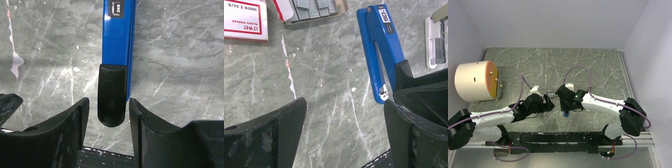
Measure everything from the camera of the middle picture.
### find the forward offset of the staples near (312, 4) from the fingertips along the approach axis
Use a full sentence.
In the gripper's forward direction, the gap from the tips to the staples near (312, 4) measures 10.2cm.

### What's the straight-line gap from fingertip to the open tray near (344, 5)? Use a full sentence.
From the end effector fingertips to the open tray near (344, 5) it is 13.5cm.

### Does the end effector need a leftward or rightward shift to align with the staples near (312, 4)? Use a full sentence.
In this image, the staples near (312, 4) sit on the gripper's left.

